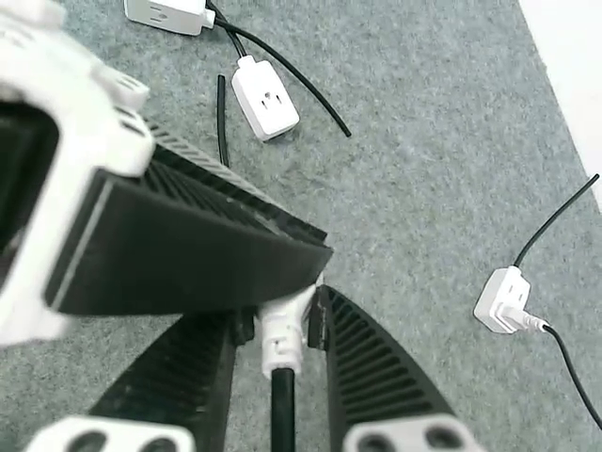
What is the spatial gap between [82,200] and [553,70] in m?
0.563

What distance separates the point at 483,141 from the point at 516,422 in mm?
251

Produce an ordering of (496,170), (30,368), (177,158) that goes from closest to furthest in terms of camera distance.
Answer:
(177,158)
(30,368)
(496,170)

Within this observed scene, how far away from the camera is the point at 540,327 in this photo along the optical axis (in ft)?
1.032

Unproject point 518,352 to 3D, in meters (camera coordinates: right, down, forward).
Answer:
(0.187, 0.108, 0.364)

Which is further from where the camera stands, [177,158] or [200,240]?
[177,158]

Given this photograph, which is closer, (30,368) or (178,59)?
(30,368)

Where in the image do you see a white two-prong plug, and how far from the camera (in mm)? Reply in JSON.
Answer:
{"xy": [281, 340], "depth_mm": 117}

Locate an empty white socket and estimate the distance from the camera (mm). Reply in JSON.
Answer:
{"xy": [265, 99], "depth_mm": 314}

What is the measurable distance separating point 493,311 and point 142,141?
329mm

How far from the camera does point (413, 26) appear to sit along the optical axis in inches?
16.77

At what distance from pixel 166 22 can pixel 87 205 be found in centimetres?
29.3

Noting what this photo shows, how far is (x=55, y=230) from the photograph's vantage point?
0.223 ft

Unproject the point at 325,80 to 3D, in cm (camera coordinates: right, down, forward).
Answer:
(2.5, -12.6, 37.4)

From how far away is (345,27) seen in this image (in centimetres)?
39.7

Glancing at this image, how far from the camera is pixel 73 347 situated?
0.247 m

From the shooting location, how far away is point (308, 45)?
1.235ft

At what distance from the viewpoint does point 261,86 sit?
1.033 ft

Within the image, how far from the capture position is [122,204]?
70mm
